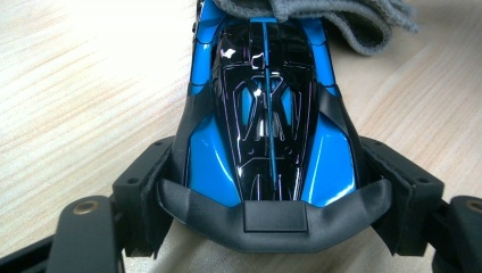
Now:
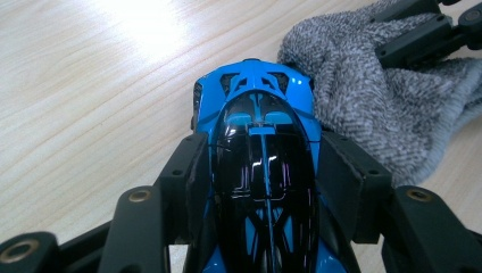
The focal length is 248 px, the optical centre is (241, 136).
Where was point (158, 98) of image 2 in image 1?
[159, 29]
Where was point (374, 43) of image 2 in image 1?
out of view
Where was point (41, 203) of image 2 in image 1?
[38, 113]
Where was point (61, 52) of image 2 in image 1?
out of view
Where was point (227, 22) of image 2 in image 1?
out of view
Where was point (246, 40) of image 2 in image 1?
out of view
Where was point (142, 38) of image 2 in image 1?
out of view
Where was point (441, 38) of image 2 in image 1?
out of view
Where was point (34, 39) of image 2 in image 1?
out of view
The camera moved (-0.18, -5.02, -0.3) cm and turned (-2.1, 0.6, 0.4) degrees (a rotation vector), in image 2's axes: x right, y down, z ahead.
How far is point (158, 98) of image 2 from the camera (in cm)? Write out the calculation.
Match in image 1: (159, 29)
Lens distortion: small
With the camera's turn undone = (159, 29) rotated by (2.1, -0.6, -0.4) degrees = (154, 18)
Parallax in y = 18 − 98 = -80 px
Pixels from centre = 18 − 136 = -118 px
Depth = (focal length × move down − pixels from centre × move ahead) / parallax = (248 × (-5.02) − (-118) × (-0.3)) / (-80) = (-1244.96 − 35.4) / (-80) = -1280.36 / (-80) = 16.0 cm
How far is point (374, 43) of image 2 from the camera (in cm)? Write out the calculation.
Match in image 1: out of view, so can't triangulate
Depth by eye ≈ 14.1 cm
